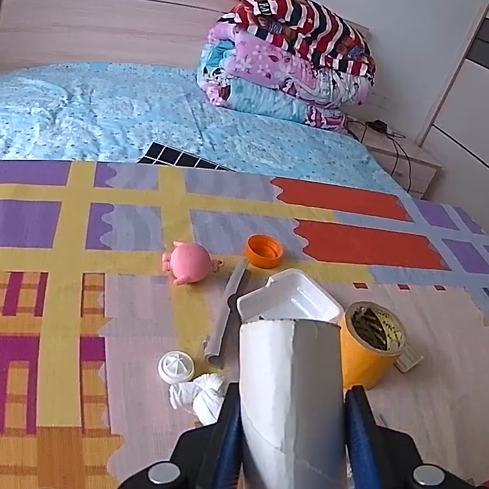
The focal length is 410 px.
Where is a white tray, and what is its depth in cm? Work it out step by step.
Pixel: (289, 295)
Edge pixels: (243, 295), (328, 294)
Size in pixels = sqrt((328 - 243)^2 + (295 - 294)^2) = 85 px
True size: about 6.1 cm
Distance = focal length * true size / size in pixels = 410 * 6.1 / 85 = 29.4 cm
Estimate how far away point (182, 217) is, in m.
0.335
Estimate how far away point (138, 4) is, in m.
1.286
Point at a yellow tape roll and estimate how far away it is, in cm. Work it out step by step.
Pixel: (384, 336)
Edge pixels: (371, 303), (375, 385)
Size in pixels = sqrt((375 - 371)^2 + (385 - 303)^2) = 82 px
True size: about 5.6 cm
Distance = focal length * true size / size in pixels = 410 * 5.6 / 82 = 28.0 cm
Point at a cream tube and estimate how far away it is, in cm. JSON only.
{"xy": [289, 360], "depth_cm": 9.3}
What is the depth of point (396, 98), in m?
2.039
